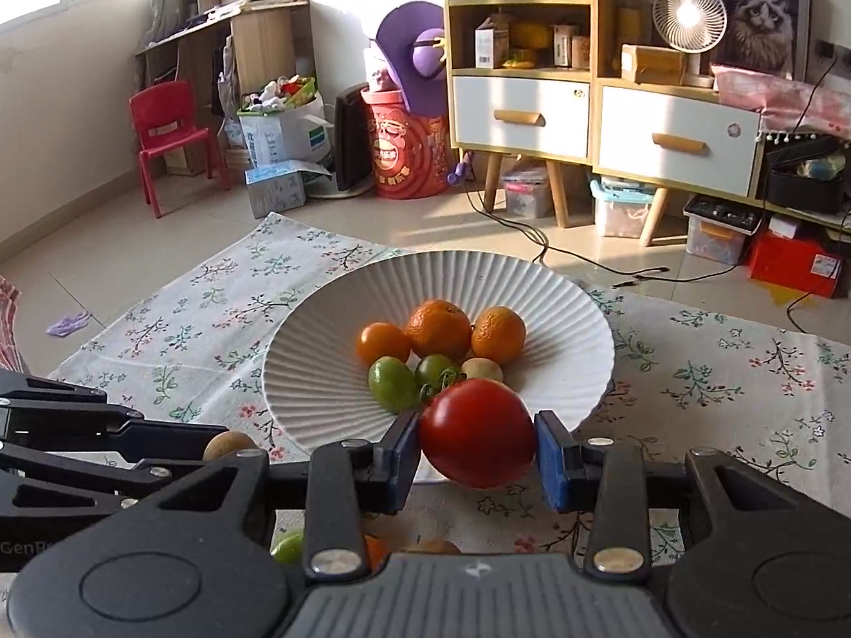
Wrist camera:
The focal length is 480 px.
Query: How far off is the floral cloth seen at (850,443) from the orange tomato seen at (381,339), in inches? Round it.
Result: 12
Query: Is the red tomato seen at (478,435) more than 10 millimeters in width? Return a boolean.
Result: true
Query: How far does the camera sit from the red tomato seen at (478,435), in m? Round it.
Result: 0.13
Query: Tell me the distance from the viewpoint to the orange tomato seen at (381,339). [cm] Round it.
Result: 29
